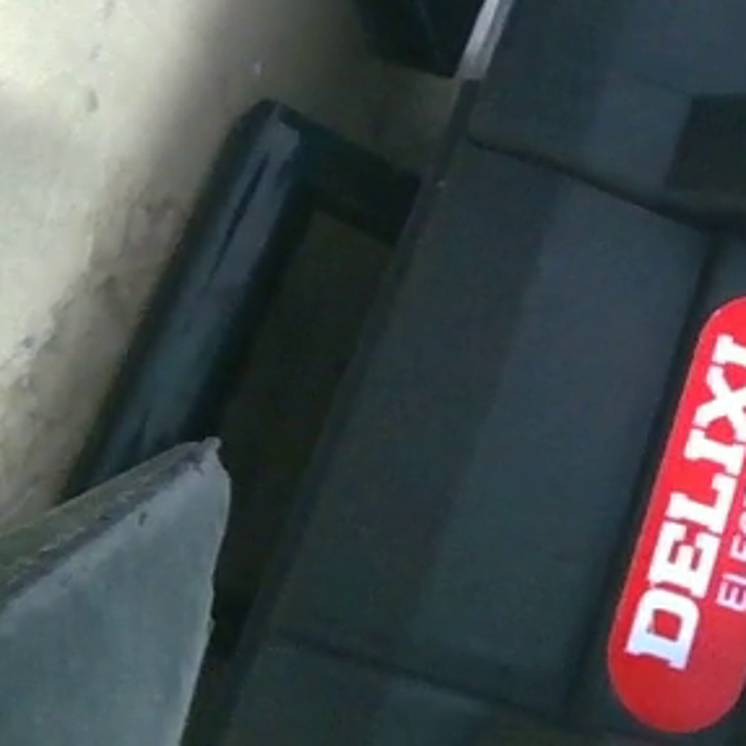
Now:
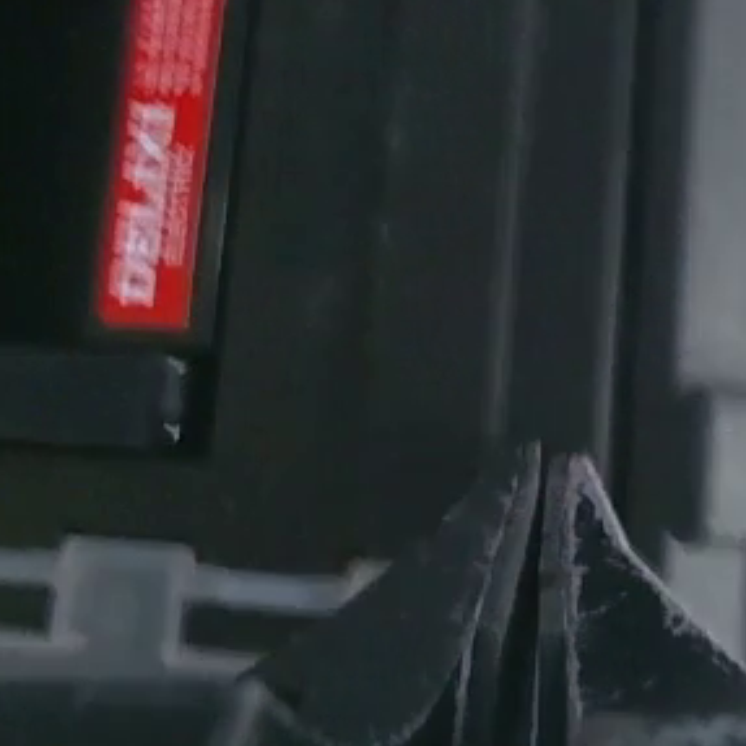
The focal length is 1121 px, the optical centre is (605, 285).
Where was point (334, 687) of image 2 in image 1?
on the gripper
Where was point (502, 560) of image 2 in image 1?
on the gripper
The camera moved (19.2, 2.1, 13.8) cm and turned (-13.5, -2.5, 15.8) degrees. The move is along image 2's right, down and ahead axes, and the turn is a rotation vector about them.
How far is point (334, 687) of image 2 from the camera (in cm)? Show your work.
Same point in image 1: it moves with the camera, so can't triangulate
Depth by eye ≈ 7.3 cm
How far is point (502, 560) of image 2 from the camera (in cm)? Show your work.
Same point in image 1: it moves with the camera, so can't triangulate
Depth by eye ≈ 10.3 cm
